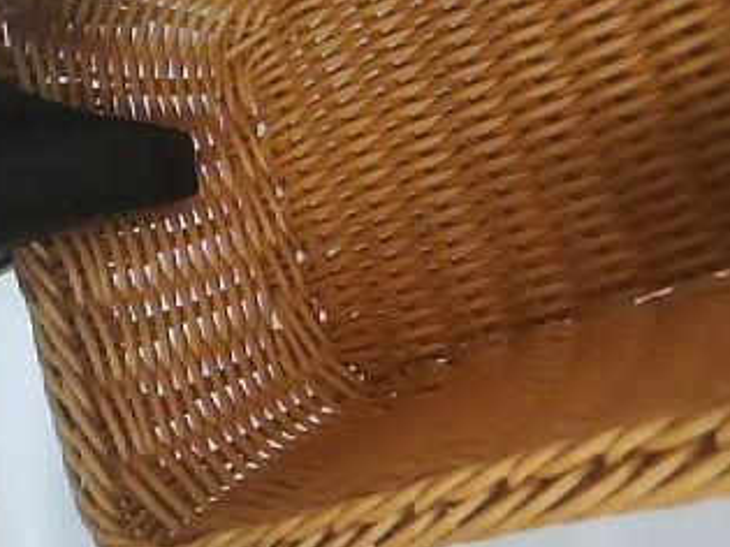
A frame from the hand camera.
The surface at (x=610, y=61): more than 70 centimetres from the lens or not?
no
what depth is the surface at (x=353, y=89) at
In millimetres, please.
395 millimetres
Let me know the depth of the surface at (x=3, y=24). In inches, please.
12.9 inches
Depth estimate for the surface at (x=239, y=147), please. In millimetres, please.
395 millimetres
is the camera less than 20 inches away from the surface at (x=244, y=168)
yes
